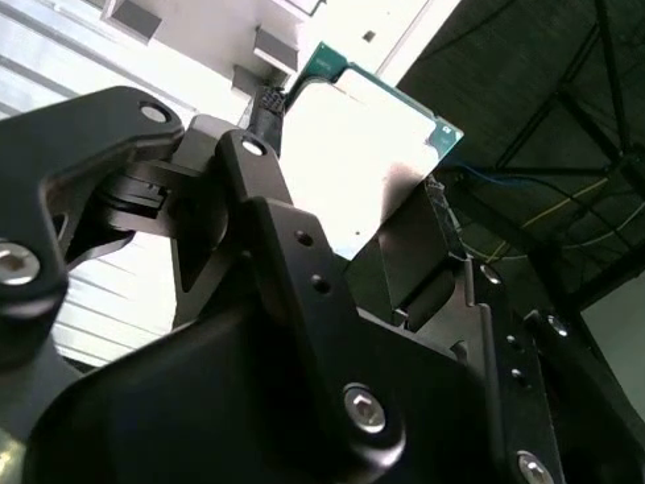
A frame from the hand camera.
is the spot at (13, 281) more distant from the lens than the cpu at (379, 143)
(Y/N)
N.
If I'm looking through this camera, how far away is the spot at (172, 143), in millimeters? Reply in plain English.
Looking through the camera, the spot at (172, 143) is about 105 mm away.
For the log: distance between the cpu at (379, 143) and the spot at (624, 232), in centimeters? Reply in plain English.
The cpu at (379, 143) and the spot at (624, 232) are 169.1 cm apart.
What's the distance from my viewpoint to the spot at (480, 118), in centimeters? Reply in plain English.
In this image, the depth of the spot at (480, 118) is roughly 133.4 cm.
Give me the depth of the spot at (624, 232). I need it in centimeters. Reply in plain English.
The estimated depth of the spot at (624, 232) from the camera is 158.7 cm.
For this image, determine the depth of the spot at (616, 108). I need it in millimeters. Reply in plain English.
The spot at (616, 108) appears at a camera distance of 1028 mm.
